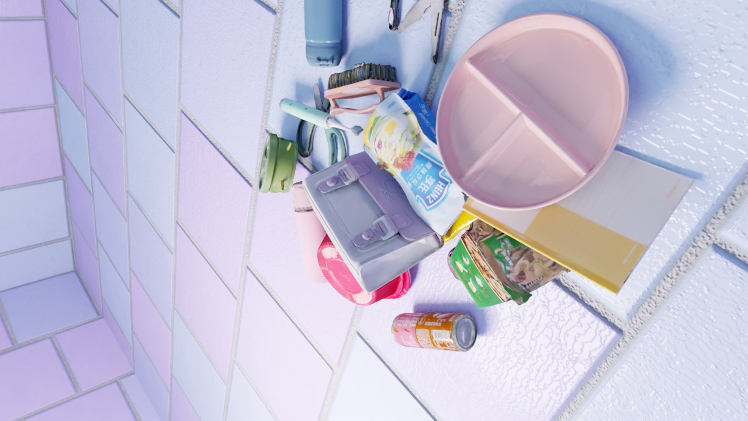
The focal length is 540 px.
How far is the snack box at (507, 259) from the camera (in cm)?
70.3
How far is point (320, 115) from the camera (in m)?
0.936
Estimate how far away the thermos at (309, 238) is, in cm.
105.6
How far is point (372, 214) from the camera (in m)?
0.774
